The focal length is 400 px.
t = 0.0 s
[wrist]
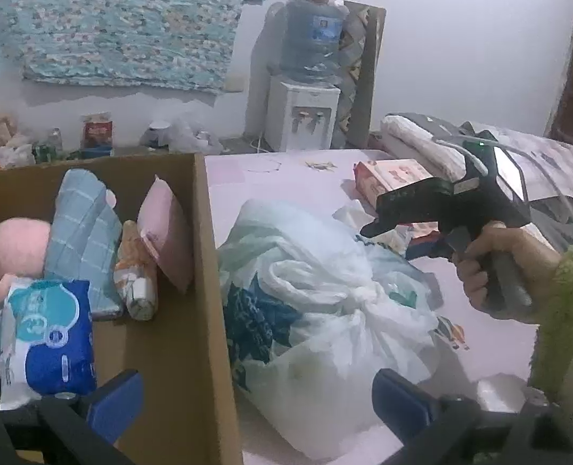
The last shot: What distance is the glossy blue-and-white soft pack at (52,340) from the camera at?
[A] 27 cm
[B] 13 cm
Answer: [A] 27 cm
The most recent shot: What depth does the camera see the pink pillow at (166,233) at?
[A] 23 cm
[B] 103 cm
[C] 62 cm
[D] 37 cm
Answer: [D] 37 cm
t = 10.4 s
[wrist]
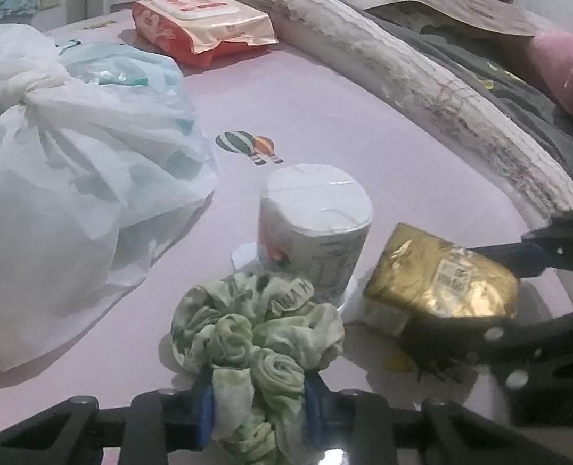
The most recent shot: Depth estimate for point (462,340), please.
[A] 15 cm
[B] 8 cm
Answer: [A] 15 cm
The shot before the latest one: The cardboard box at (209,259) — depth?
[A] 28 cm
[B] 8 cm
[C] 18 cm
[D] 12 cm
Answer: [A] 28 cm
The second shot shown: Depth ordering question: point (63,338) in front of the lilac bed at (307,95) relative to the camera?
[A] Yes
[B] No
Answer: [A] Yes
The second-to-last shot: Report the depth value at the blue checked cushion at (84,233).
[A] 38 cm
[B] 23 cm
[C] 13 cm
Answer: [A] 38 cm
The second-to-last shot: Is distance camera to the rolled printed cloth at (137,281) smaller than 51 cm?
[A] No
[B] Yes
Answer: [B] Yes
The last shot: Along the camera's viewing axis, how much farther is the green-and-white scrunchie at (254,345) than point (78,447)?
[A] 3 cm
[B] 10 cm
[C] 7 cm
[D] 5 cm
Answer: [C] 7 cm
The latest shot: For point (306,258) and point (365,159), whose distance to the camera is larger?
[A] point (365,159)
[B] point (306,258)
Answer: [A] point (365,159)
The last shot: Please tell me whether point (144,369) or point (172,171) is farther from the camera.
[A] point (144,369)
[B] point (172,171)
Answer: [B] point (172,171)
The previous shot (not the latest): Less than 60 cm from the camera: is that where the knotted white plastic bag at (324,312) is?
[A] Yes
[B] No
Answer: [A] Yes
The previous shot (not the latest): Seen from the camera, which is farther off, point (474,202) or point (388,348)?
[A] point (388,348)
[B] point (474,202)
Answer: [B] point (474,202)
